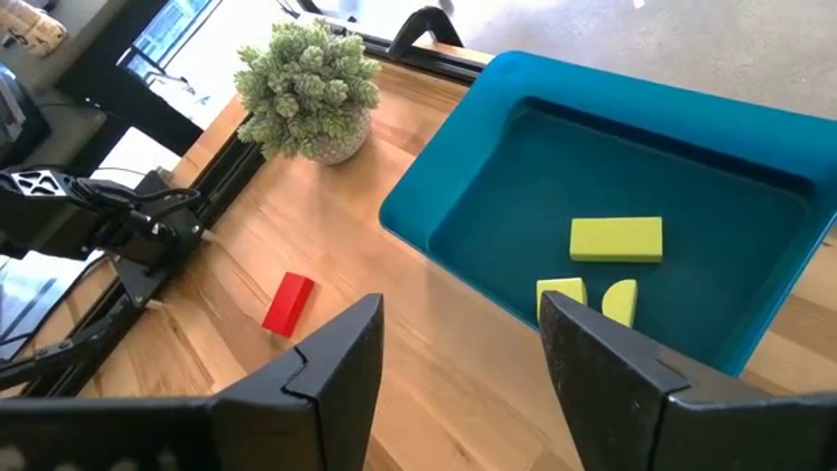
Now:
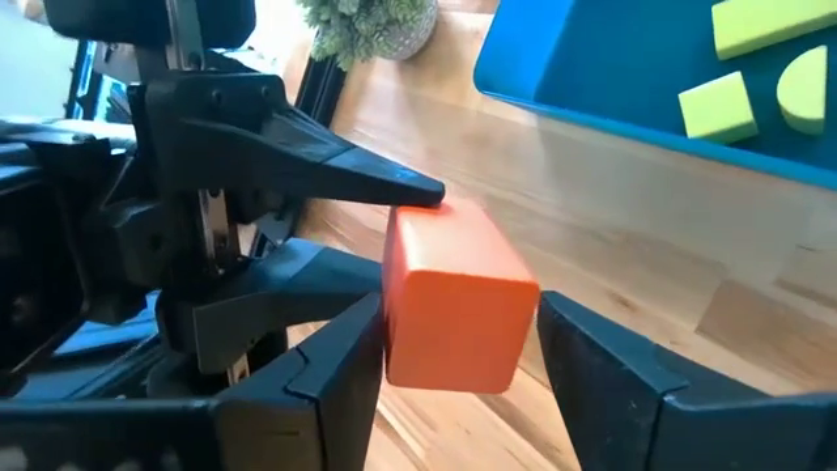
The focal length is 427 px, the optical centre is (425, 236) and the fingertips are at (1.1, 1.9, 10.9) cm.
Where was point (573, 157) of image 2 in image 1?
[449, 303]
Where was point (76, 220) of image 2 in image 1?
out of view
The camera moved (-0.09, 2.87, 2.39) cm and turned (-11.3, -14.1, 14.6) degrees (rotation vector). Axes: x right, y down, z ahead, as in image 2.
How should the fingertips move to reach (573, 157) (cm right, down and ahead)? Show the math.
Same point in image 1: (449, 303)
Lens distortion: small
Without the rotation = (449, 303) rotated by (11.3, 14.1, -14.6) degrees = (563, 198)
Shift in y = 198 − 157 = 41 px
Pixels from centre = 198 − 236 = -38 px
Depth = (focal length × move down − pixels from centre × move ahead) / shift = (427 × 2.87 − (-38) × 2.39) / 41 = (1225.49 − (-90.82)) / 41 = 1316.31 / 41 = 32.1 cm
Right of the camera = (x − centre x) × depth / focal length = (573 − 425) × 32.1 / 427 = 11.1 cm
Down from the camera = (y − centre y) × depth / focal length = (157 − 236) × 32.1 / 427 = -5.9 cm
From the fingertips = (right, down, depth) − fingertips = (11.1, -5.9, 32.1) − (1.1, 1.9, 10.9) = (10.0, -7.8, 21.2) cm
Between the fingers? no
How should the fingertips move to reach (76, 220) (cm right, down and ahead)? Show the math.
Same point in image 1: out of view, so can't triangulate
Estimated depth ≈ 13.4 cm
Right of the camera = (x − centre x) × depth / focal length = (76 − 425) × 13.4 / 427 = -11.0 cm
Down from the camera = (y − centre y) × depth / focal length = (220 − 236) × 13.4 / 427 = -0.5 cm
From the fingertips = (right, down, depth) − fingertips = (-11.0, -0.5, 13.4) − (1.1, 1.9, 10.9) = (-12.1, -2.4, 2.5) cm
Between the fingers? no
